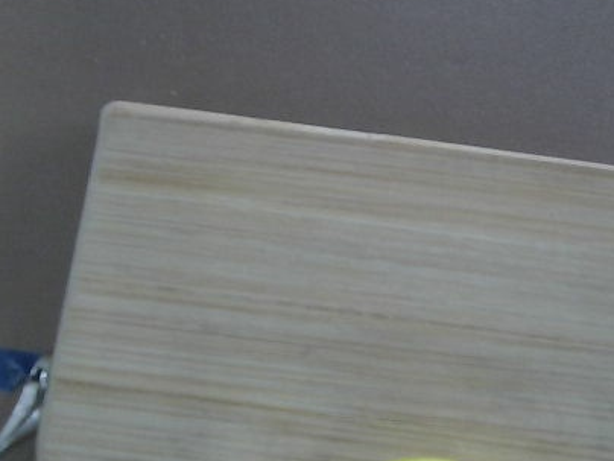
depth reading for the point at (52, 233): 18.7 cm.
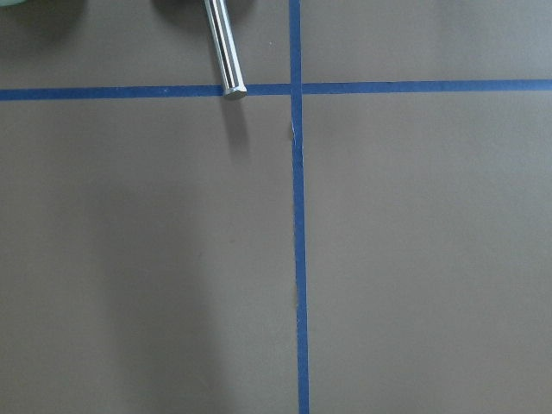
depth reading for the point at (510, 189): 38.0 cm.
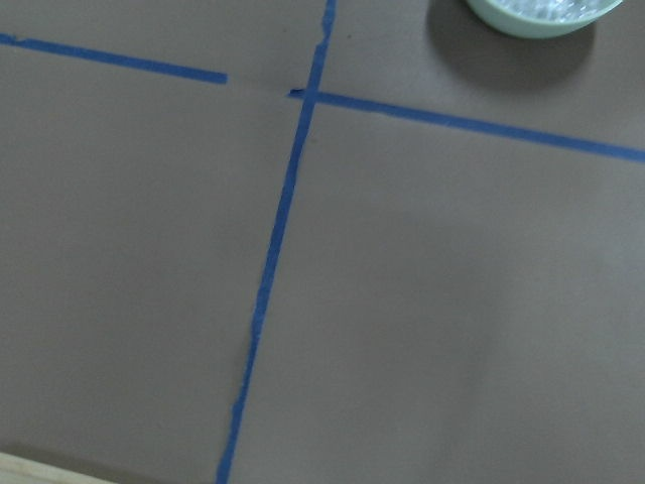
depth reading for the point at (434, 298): 36.0 cm.
